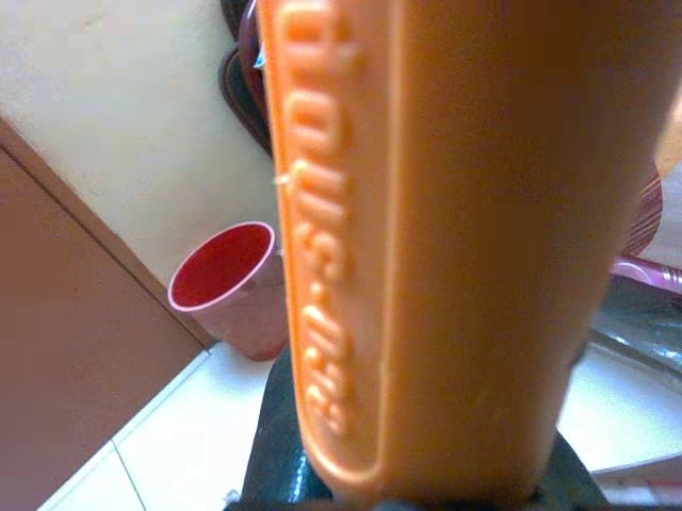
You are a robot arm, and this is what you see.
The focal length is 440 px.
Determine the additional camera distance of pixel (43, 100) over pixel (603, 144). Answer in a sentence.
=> In this image, pixel (43, 100) is behind pixel (603, 144) by roughly 798 millimeters.
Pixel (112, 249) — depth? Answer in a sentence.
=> Pixel (112, 249) sits 1004 millimeters from the camera.
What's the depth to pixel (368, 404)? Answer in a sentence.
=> The distance from the camera to pixel (368, 404) comes out to 64 millimeters.
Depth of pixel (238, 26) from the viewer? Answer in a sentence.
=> The distance from the camera to pixel (238, 26) comes out to 996 millimeters.
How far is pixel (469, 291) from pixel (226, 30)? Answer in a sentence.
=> The segment joining pixel (469, 291) and pixel (226, 30) has a length of 1126 millimeters.
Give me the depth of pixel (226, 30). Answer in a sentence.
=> The depth of pixel (226, 30) is 1000 millimeters.
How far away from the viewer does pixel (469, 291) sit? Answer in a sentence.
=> The distance between the lens and pixel (469, 291) is 52 millimeters.
